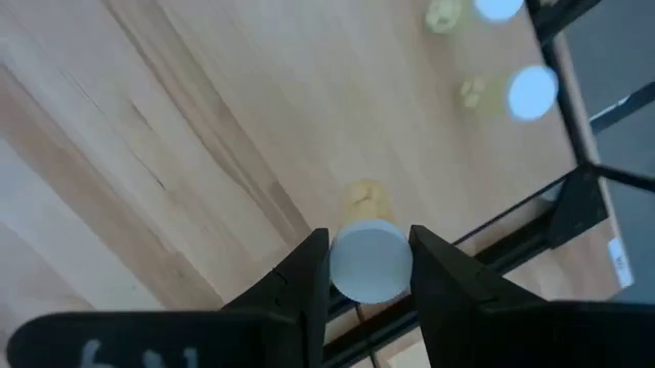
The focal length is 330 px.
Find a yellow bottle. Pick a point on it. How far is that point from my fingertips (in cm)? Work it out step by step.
Where the fingertips would meet: at (362, 242), depth ≈ 10.9 cm
Yellow bottle: at (368, 260), depth ≈ 9.5 cm
Forward = object depth - fingertip depth = 9.5 - 10.9 = -1.4 cm
Right of the fingertips ≈ 0.1 cm
Down from the fingertips ≈ 0.3 cm
Distance = sqrt(forward^2 + right^2 + down^2) = sqrt((-1.4)^2 + 0.1^2 + 0.3^2) = 1.4 cm
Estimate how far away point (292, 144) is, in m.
0.215
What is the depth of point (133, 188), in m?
0.253
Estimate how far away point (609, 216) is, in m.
0.317
